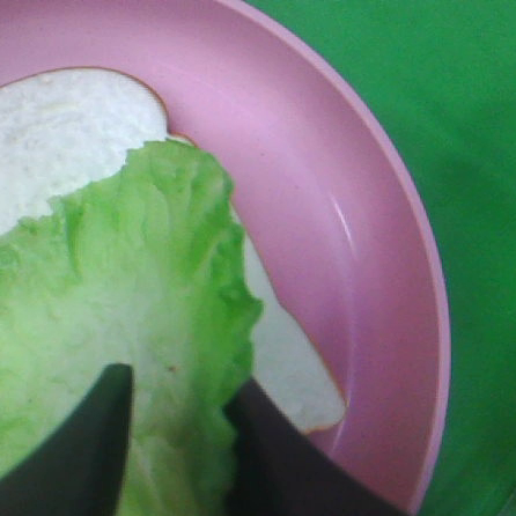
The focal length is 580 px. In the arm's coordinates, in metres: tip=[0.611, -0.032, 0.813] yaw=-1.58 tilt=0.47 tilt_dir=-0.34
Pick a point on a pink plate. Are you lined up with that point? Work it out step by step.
Pink plate: pixel (329, 205)
Where the gripper would land: (176, 406)
Error right in the image: about 0.059 m
Error up in the image: about 0.053 m
Image right, in the arm's axes = (cos(yaw), sin(yaw)) = (cos(-1.58), sin(-1.58)) = (-0.009, -1.000)
Image up, in the arm's axes = (-sin(yaw), cos(yaw)) = (1.000, -0.009)
Move = error right * image right + error up * image up = 0.059 * (-0.009, -1.000) + 0.053 * (1.000, -0.009) = (0.052, -0.059) m
New position = tip + move = (0.611, -0.032) + (0.052, -0.059) = (0.663, -0.091) m
Distance to move = sqrt(0.052^2 + (-0.059)^2) = 0.079 m
Lined up (within 0.02 m)? 0.079 >= 0.02, so no
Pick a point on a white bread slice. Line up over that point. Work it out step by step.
White bread slice: pixel (53, 132)
Where the gripper would land: (176, 406)
Error right in the image: about -0.027 m
Error up in the image: about 0.070 m
Image right, in the arm's axes = (cos(yaw), sin(yaw)) = (cos(-1.58), sin(-1.58)) = (-0.009, -1.000)
Image up, in the arm's axes = (-sin(yaw), cos(yaw)) = (1.000, -0.009)
Move = error right * image right + error up * image up = -0.027 * (-0.009, -1.000) + 0.070 * (1.000, -0.009) = (0.070, 0.026) m
New position = tip + move = (0.611, -0.032) + (0.070, 0.026) = (0.681, -0.006) m
Distance to move = sqrt(0.070^2 + 0.026^2) = 0.075 m
Lined up to begin with (within 0.02 m)? 0.075 >= 0.02, so no
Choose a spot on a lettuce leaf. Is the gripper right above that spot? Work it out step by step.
Lettuce leaf: pixel (125, 277)
Where the gripper would land: (176, 406)
Error right in the image: about -0.011 m
Error up in the image: about 0.027 m
Image right, in the arm's axes = (cos(yaw), sin(yaw)) = (cos(-1.58), sin(-1.58)) = (-0.009, -1.000)
Image up, in the arm's axes = (-sin(yaw), cos(yaw)) = (1.000, -0.009)
Move = error right * image right + error up * image up = -0.011 * (-0.009, -1.000) + 0.027 * (1.000, -0.009) = (0.027, 0.011) m
New position = tip + move = (0.611, -0.032) + (0.027, 0.011) = (0.638, -0.021) m
Distance to move = sqrt(0.027^2 + 0.011^2) = 0.029 m
Lined up (within 0.02 m)? 0.029 >= 0.02, so no
